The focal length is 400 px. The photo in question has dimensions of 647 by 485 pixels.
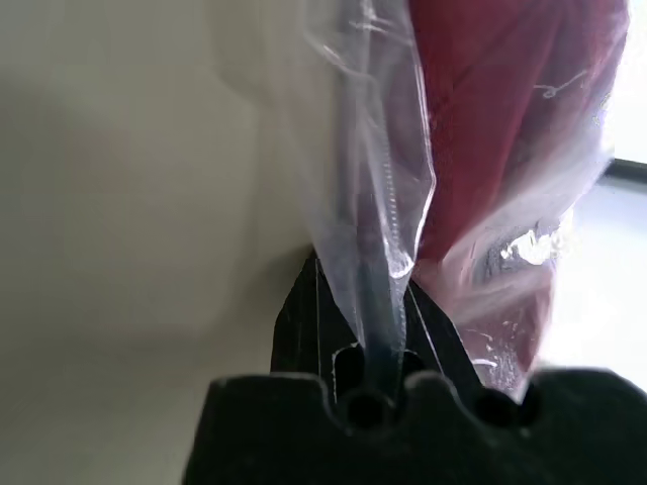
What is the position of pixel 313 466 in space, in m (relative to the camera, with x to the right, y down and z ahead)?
(-0.001, 0.028, 0.049)

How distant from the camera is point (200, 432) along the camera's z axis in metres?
0.050

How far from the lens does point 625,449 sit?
49 millimetres

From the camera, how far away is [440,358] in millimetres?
67

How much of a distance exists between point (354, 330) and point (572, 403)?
0.035m

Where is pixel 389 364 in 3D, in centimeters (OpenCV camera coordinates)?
(1.2, 2.1, 6.9)

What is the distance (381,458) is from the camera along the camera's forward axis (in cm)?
5.0

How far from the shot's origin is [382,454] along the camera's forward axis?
5.1 cm

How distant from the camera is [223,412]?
52 mm

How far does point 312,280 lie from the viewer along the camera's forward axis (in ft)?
0.257

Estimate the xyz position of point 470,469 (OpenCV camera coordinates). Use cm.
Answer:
(1.9, 2.9, 4.9)

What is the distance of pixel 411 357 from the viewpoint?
6.8 centimetres

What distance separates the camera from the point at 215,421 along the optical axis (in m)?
0.051
